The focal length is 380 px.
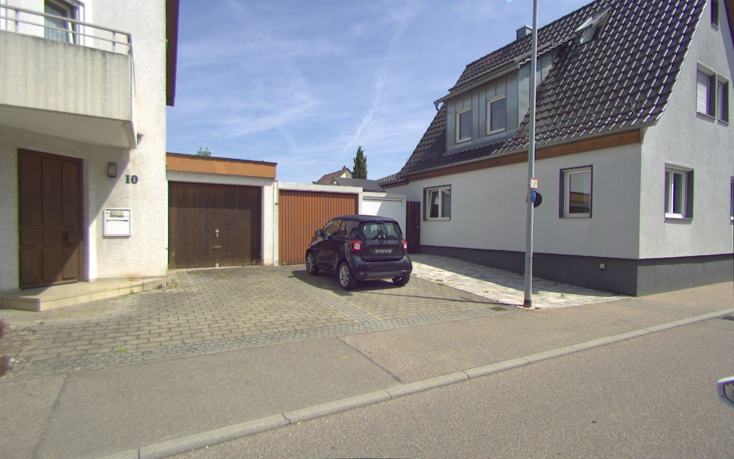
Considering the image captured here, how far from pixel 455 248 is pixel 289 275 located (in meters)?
7.44

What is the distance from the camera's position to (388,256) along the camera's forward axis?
8406 millimetres

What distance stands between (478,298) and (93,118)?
23.4ft

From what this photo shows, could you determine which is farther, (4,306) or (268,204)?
(268,204)

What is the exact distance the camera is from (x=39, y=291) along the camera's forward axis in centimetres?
568

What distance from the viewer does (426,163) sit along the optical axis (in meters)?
15.5

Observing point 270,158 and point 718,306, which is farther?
point 270,158

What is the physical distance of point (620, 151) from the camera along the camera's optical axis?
30.4 feet

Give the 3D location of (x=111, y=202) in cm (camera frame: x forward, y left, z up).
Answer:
(706, 484, 53)

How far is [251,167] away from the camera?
1056 centimetres

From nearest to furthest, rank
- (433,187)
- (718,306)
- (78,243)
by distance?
(78,243) < (718,306) < (433,187)

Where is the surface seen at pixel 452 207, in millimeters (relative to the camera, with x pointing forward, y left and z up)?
(14341, -3137, 916)

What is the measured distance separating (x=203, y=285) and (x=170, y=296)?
95 centimetres

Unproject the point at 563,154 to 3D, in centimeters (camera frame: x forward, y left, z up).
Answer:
(1054, -542, 210)

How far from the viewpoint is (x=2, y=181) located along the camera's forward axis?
562 cm

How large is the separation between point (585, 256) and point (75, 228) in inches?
455

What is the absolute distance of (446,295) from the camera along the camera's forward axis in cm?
773

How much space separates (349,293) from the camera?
7.46 m

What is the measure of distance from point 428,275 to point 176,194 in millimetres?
6934

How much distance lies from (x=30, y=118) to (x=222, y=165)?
16.0ft

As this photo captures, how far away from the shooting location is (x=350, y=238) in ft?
26.4

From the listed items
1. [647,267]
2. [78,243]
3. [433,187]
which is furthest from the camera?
[433,187]

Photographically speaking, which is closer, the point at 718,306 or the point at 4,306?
the point at 4,306
